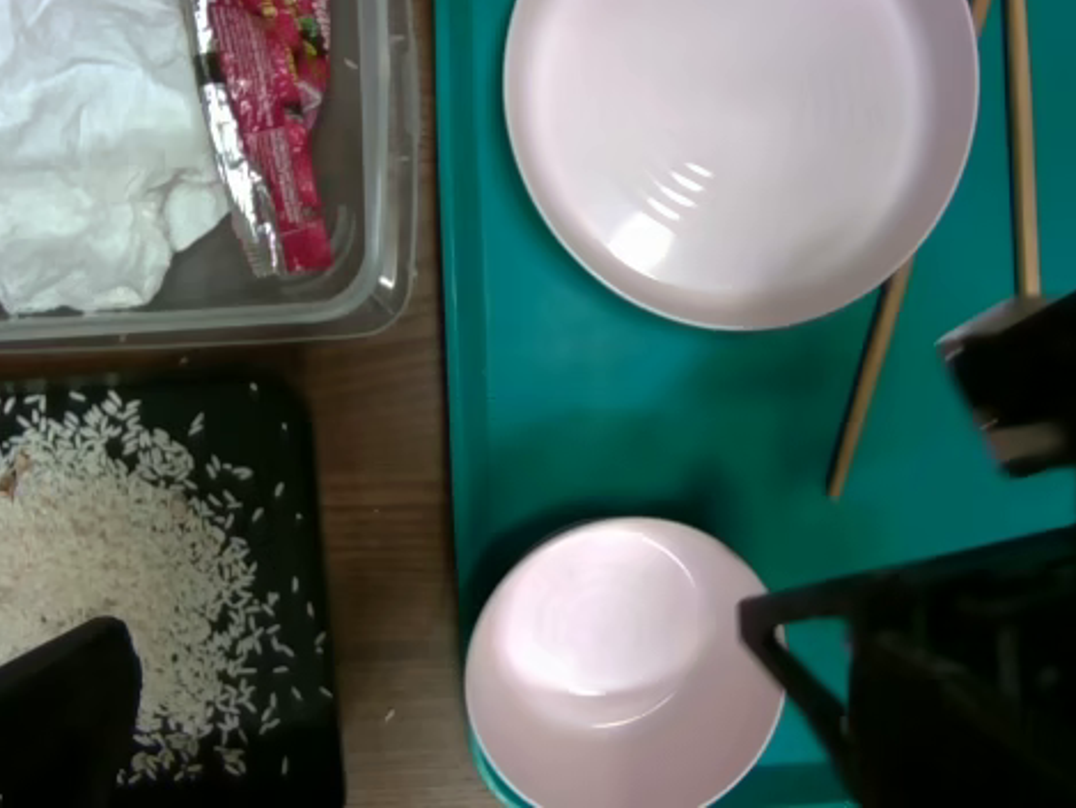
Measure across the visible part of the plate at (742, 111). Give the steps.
True size ~ 17.9 cm
Edges: (517, 156), (967, 156)
Size in pixels = 967 - 517 = 450 px
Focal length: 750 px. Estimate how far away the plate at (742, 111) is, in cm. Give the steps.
Distance = focal length * true size / size in pixels = 750 * 17.9 / 450 = 29.8 cm
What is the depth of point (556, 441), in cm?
31.1
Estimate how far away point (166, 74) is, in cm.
26.4
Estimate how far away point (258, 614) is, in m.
0.31
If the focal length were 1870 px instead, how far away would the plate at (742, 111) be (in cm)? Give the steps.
Distance = focal length * true size / size in pixels = 1870 * 17.9 / 450 = 74.4 cm
